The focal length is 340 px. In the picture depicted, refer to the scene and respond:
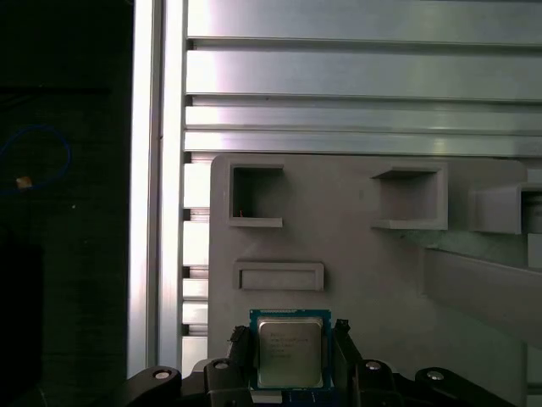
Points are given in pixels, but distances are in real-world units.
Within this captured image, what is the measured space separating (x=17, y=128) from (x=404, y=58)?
4.173ft

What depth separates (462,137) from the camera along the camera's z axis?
0.237 metres

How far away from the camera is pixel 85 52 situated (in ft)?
3.595

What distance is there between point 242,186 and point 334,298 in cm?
9.7

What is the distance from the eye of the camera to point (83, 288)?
107.9 centimetres

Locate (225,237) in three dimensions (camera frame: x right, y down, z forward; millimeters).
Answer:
(-30, 20, 229)

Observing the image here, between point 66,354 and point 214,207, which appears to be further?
point 66,354

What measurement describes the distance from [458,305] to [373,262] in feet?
0.190

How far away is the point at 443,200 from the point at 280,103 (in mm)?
125

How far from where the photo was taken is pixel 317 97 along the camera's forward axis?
237mm

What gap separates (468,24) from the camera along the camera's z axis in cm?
23.7

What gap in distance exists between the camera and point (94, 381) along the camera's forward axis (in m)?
1.078

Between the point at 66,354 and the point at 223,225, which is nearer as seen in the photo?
the point at 223,225

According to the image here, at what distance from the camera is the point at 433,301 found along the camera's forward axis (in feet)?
0.746

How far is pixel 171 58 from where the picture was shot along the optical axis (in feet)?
0.772

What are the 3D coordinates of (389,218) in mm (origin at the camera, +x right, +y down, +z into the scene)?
(82, 7, 228)

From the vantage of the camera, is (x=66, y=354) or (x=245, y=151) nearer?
(x=245, y=151)
